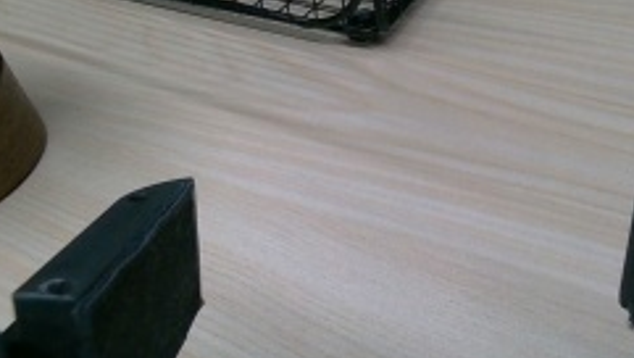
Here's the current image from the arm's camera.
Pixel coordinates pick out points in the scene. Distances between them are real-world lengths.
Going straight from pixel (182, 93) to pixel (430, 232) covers five inches.
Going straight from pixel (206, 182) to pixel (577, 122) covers five inches.
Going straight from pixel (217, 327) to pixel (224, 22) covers six inches.
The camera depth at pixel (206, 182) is seven inches.
